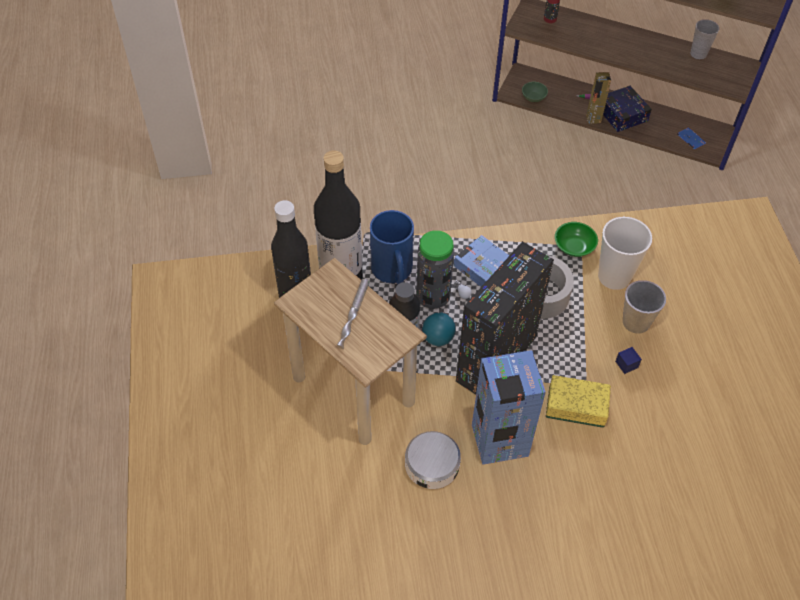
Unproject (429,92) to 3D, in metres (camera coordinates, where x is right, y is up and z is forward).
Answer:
(0.102, 0.720, 3.351)

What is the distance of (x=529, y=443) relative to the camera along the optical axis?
1472 millimetres

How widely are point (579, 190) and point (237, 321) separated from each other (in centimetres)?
171.8

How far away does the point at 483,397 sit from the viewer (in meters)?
1.41

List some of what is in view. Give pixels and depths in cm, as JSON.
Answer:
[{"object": "ball", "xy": [439, 329], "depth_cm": 158.5}, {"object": "box", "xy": [480, 260], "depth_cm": 170.0}]

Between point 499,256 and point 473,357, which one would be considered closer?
point 473,357

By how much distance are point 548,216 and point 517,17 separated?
67.0 cm

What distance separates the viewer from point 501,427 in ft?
4.62

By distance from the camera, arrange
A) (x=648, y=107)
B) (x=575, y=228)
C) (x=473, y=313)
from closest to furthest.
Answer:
1. (x=473, y=313)
2. (x=575, y=228)
3. (x=648, y=107)

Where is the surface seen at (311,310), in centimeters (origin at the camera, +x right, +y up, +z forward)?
(-13.0, -1.5, 141.8)

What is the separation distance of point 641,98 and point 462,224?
79.5 cm

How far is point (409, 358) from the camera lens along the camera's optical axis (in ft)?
4.72

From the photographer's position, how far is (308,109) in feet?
10.81

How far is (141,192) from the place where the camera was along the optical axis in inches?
120.88

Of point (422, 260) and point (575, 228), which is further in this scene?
point (575, 228)

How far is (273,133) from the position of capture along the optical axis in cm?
322.8

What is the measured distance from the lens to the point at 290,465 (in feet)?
4.92

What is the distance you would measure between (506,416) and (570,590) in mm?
267
